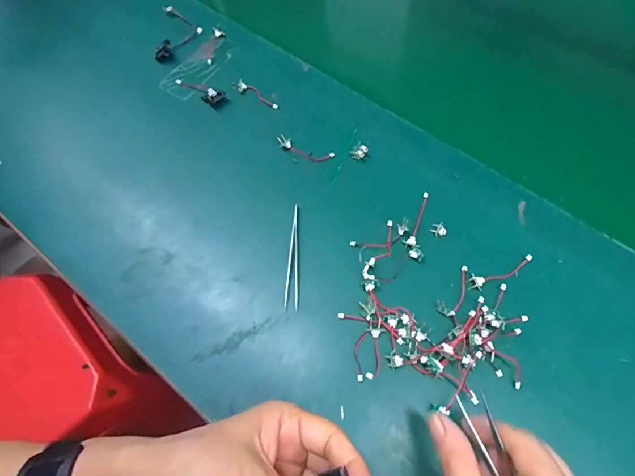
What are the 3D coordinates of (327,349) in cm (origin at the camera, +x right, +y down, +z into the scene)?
(1.0, 9.4, 31.7)

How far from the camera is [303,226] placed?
365 millimetres

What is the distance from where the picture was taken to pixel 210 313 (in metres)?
0.34

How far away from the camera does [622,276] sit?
1.076 feet

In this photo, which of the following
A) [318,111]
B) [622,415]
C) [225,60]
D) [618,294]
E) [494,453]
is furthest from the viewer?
[225,60]

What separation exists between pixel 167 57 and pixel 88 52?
0.49 metres

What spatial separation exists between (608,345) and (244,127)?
0.42m

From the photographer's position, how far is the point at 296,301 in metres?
0.33

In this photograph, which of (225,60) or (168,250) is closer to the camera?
(168,250)

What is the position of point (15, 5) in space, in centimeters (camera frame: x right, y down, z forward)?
(-56.0, -43.4, 75.6)

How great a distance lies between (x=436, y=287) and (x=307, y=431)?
0.16m

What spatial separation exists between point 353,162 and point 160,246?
0.21 m

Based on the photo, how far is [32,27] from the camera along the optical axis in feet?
2.62

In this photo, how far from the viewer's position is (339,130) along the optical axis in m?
0.42

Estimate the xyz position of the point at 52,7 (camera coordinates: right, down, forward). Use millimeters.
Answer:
(-506, -444, 774)

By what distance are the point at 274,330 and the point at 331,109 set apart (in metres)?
0.25

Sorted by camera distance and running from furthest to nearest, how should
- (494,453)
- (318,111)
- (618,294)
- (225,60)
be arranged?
(225,60) → (318,111) → (618,294) → (494,453)

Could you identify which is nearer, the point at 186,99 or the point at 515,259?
the point at 515,259

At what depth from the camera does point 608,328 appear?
310mm

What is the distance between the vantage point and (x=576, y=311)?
0.31 meters

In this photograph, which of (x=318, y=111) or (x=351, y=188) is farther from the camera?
(x=318, y=111)

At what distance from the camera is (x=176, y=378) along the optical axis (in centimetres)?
31.8

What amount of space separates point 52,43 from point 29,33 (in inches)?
1.45
